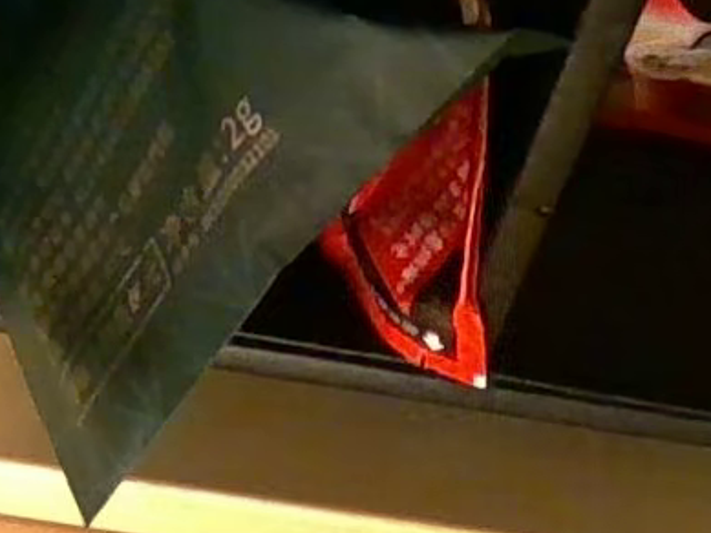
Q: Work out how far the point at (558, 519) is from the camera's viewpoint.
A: 6.5 inches.
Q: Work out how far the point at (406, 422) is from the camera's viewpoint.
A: 6.9 inches.
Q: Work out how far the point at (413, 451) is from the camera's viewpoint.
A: 6.7 inches.
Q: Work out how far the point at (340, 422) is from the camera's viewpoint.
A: 6.8 inches.
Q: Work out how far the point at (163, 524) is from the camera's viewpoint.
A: 6.4 inches.
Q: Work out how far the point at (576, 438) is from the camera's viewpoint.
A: 6.9 inches.
